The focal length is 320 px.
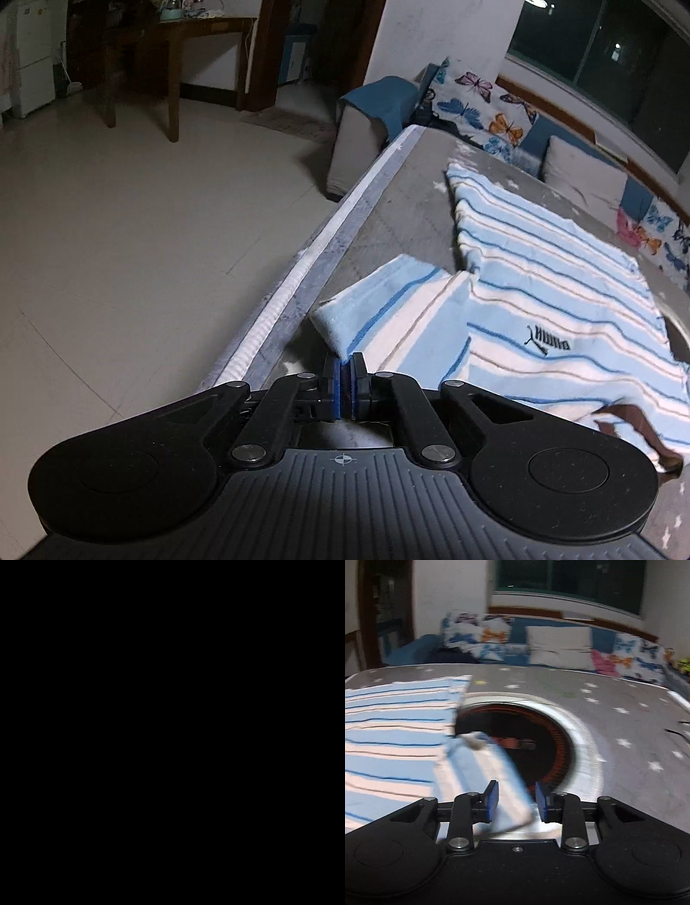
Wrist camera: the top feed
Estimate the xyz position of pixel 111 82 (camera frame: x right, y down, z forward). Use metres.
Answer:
(-1.601, -1.392, 1.451)

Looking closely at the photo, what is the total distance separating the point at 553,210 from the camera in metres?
0.452

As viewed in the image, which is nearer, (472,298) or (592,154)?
(472,298)

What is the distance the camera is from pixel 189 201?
1.303 m

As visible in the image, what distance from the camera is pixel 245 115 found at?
2.047 m

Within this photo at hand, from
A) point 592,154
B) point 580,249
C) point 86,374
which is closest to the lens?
point 580,249

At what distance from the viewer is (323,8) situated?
8.453ft

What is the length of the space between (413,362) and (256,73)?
243.2 centimetres

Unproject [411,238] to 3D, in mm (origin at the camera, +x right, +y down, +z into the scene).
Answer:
(61, -41, 286)

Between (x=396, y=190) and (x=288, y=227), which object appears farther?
(x=288, y=227)

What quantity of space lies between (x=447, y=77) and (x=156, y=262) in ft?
5.441

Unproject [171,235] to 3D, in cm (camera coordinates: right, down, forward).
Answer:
(-68.6, -19.6, 114.9)

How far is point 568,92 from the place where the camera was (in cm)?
164.0

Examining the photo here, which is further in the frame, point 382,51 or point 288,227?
point 382,51

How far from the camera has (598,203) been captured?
1.390 meters

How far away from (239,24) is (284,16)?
1.281ft

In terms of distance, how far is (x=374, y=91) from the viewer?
1193 mm

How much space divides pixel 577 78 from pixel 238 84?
104.75 inches

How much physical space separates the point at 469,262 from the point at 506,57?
7.831ft

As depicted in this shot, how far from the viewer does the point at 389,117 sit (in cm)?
113.8

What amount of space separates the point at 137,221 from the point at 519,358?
141.7 cm

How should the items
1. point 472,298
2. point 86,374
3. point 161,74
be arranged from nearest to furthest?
point 472,298, point 86,374, point 161,74

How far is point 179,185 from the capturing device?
1.368 m
